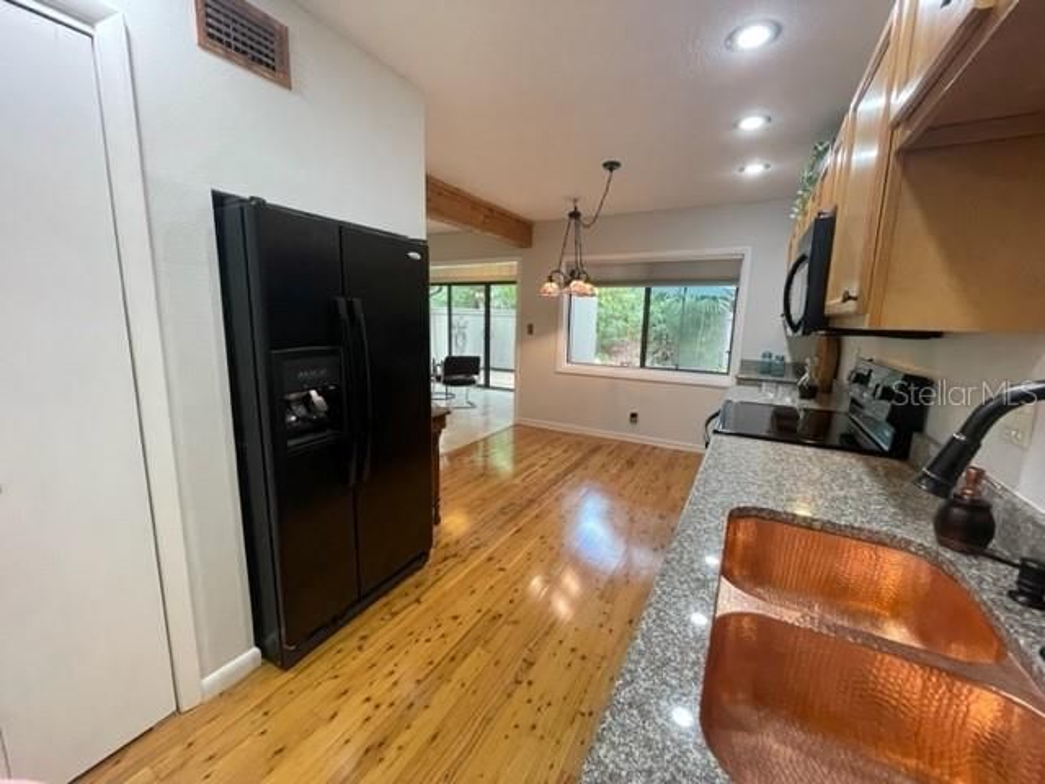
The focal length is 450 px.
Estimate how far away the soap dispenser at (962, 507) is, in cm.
95.7
